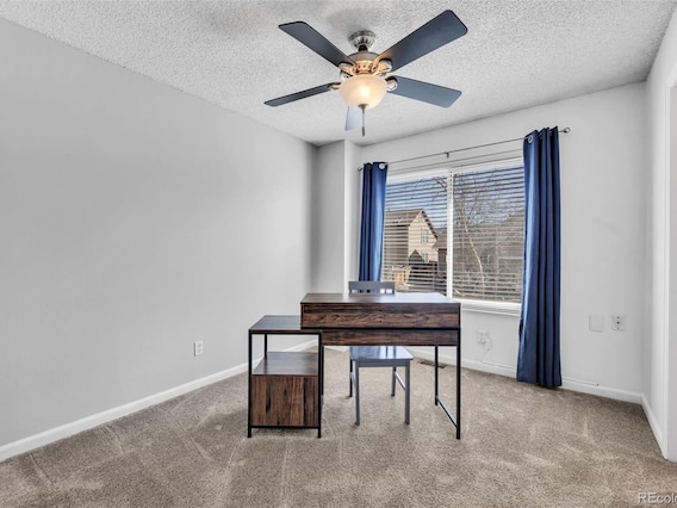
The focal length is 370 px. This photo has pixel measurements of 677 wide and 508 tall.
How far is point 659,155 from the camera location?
2.26 metres

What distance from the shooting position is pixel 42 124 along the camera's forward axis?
2.12 meters

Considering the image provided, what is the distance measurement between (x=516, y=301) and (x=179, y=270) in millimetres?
2959

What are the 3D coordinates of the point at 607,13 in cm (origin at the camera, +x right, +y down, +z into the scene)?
(142, -127, 195)

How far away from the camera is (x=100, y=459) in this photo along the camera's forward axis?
1983 mm

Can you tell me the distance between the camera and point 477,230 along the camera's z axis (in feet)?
11.8

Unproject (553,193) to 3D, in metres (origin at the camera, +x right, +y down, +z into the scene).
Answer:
(1.77, -0.50, 3.03)

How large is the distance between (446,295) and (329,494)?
2497 millimetres

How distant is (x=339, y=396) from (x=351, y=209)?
7.12ft

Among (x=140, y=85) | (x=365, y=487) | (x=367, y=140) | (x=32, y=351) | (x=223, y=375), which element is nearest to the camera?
(x=365, y=487)

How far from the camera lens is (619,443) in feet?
7.17

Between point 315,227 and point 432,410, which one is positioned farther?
point 315,227

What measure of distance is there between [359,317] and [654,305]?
1.94 meters

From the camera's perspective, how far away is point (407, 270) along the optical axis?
411cm

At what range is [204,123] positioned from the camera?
3061 millimetres

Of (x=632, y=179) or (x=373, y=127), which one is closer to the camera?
(x=632, y=179)

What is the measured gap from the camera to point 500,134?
3.38 meters

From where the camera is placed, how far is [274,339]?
382cm

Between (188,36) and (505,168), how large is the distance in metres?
2.81

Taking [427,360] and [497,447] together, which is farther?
[427,360]

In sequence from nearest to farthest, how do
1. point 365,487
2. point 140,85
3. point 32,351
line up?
point 365,487 < point 32,351 < point 140,85

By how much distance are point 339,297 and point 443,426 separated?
1072mm

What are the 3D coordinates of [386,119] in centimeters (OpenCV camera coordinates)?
(46, -128, 349)
